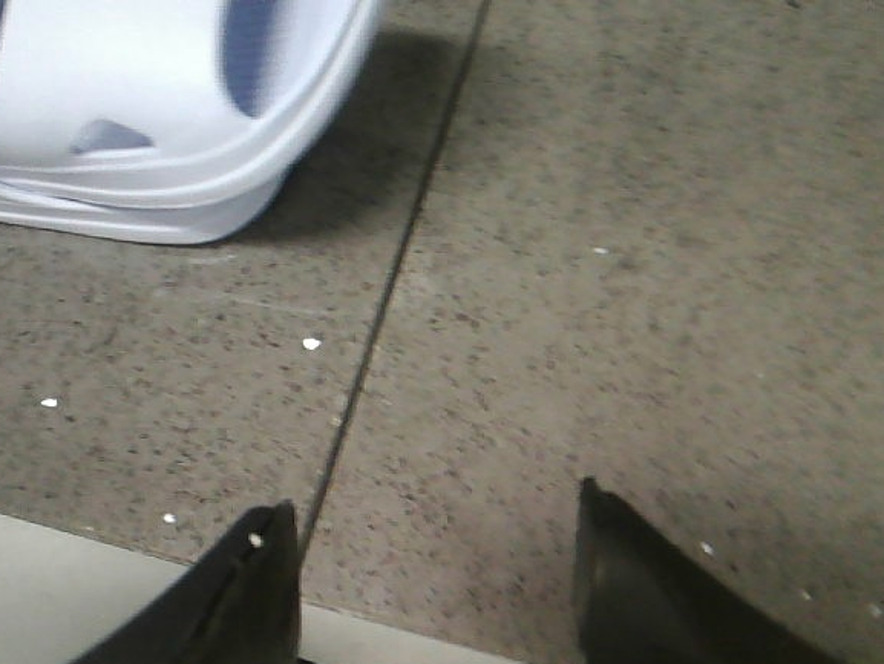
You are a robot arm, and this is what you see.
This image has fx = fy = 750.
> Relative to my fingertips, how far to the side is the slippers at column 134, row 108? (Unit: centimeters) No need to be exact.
9 cm to the left
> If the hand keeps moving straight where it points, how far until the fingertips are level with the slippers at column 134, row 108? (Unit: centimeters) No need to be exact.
15 cm
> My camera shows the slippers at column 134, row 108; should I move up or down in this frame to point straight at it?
up
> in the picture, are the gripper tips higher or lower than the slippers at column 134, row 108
lower
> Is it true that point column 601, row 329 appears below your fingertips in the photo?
no
